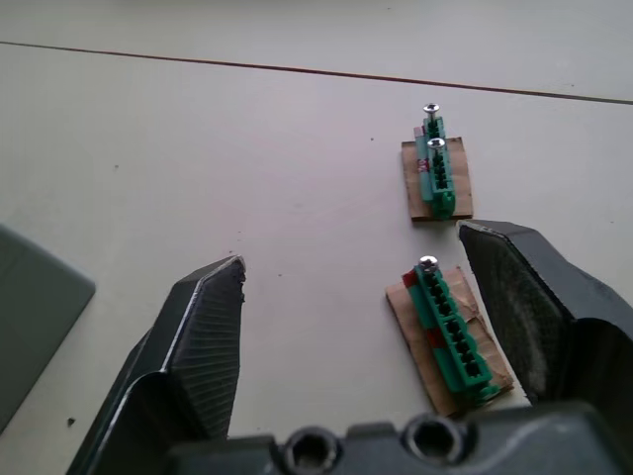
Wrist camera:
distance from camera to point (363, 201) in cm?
17.7

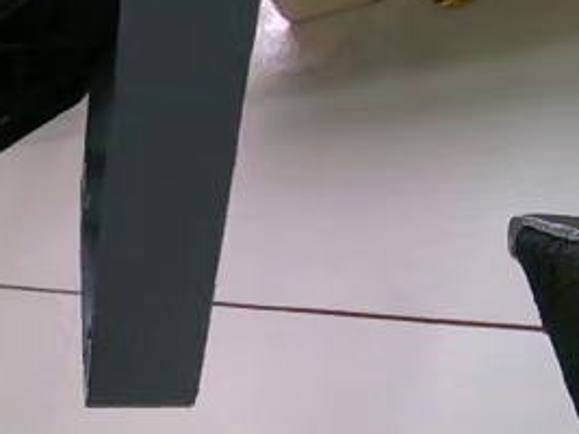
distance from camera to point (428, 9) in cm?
38.6

